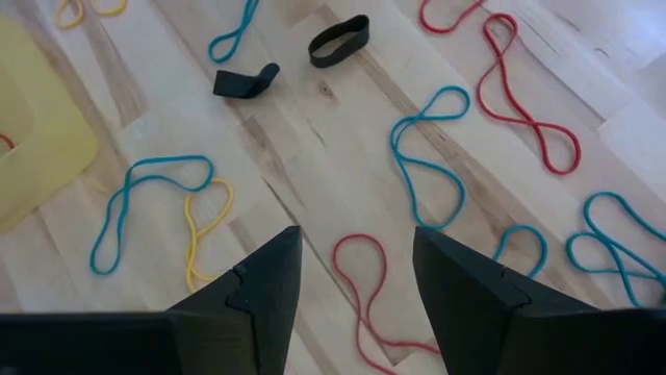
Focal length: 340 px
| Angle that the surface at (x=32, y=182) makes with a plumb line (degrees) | 7 degrees |
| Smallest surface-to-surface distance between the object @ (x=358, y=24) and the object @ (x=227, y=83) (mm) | 26 millimetres |
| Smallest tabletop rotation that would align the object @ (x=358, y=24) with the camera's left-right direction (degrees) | 30 degrees |
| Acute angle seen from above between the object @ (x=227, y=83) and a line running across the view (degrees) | 0 degrees |
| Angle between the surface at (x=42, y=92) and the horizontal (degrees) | 3 degrees |
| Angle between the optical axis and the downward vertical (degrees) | 13 degrees |
